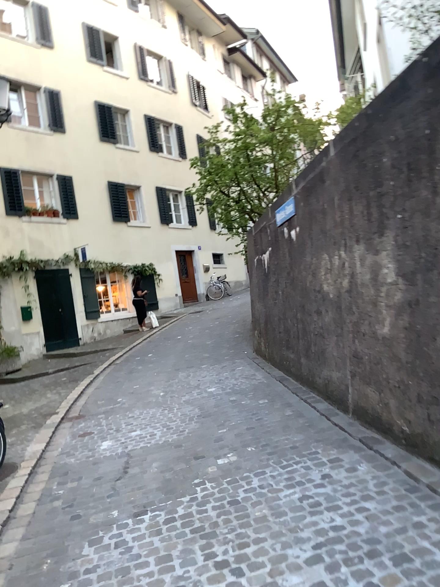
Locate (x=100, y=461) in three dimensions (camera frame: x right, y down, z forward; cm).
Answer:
(-101, 148, 416)

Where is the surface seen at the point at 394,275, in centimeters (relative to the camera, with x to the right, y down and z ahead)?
(122, -8, 341)

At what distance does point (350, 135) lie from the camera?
405 cm

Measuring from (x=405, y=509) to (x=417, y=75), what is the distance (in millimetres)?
2548

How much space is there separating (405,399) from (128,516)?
1.98m

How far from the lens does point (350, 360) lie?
13.7ft

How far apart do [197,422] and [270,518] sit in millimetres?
2136

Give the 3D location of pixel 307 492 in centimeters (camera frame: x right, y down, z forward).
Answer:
(54, 126, 299)

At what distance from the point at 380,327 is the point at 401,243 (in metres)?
0.68

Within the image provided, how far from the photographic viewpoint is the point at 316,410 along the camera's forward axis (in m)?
4.59

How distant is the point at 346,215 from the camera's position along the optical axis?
4164mm

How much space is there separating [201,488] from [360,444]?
1.21 m

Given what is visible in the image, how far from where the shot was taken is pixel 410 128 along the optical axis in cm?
309

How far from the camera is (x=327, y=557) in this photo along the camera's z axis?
7.62ft

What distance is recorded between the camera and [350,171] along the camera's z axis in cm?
405

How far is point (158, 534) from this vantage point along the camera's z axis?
2781 mm

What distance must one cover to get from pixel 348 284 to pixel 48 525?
9.47 ft

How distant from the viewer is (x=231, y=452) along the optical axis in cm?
390
